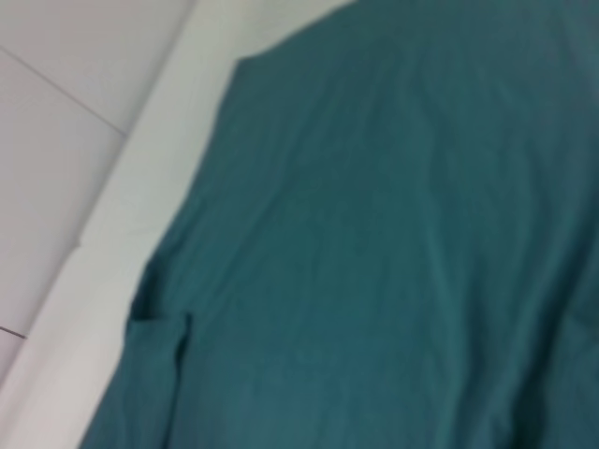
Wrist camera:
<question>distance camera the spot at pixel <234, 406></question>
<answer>46.2 centimetres.</answer>
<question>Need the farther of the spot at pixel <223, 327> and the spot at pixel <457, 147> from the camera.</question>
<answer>The spot at pixel <223, 327>.</answer>
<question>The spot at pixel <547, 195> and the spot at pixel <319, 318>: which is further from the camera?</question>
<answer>The spot at pixel <319, 318>.</answer>
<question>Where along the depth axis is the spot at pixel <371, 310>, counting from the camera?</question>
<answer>41.3 centimetres.</answer>
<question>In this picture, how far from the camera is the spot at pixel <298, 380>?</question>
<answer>42.7 centimetres.</answer>
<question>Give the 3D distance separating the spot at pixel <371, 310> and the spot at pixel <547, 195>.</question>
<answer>14.2 centimetres.</answer>
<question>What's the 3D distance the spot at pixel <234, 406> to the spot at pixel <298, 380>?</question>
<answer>7.0 centimetres.</answer>
